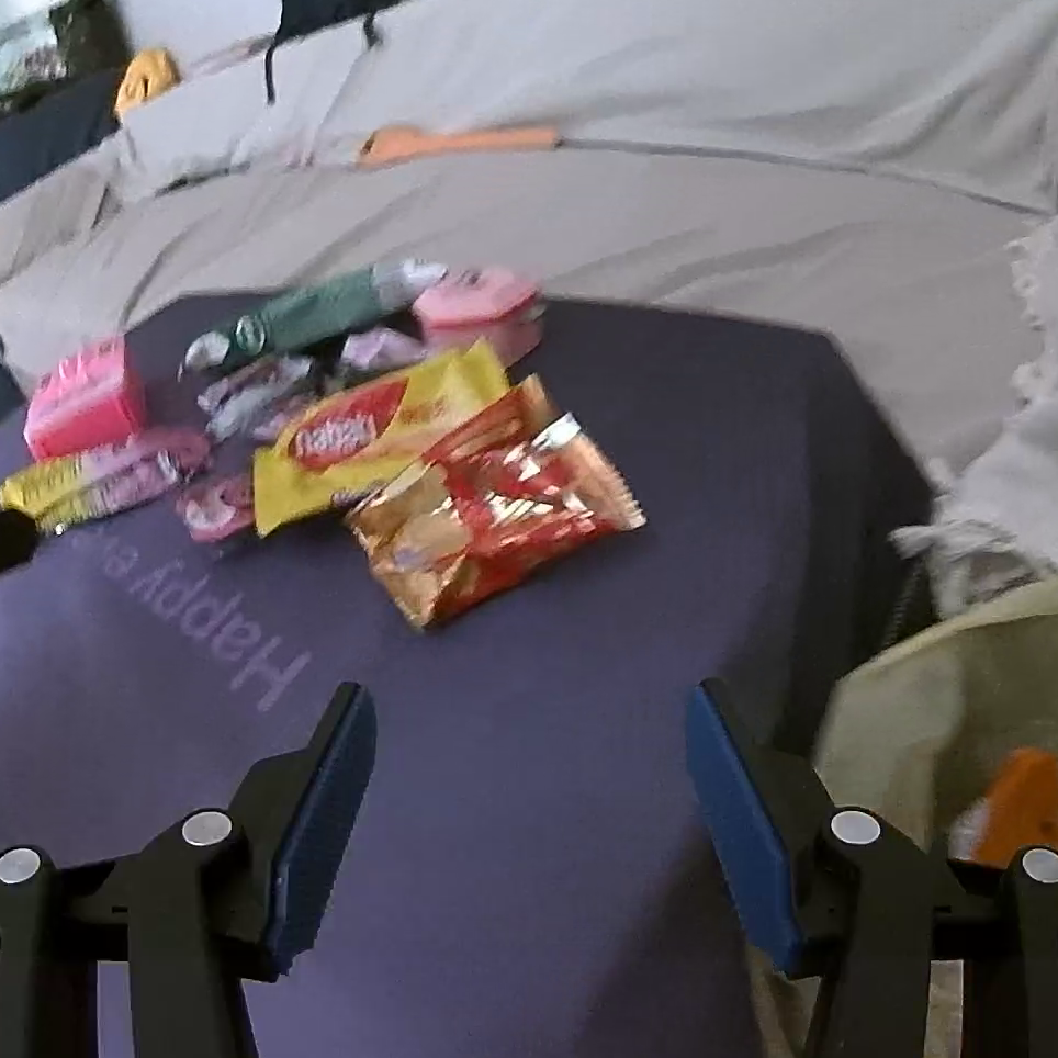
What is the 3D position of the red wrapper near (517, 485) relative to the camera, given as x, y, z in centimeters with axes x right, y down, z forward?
(-0.4, -1.4, 23.4)
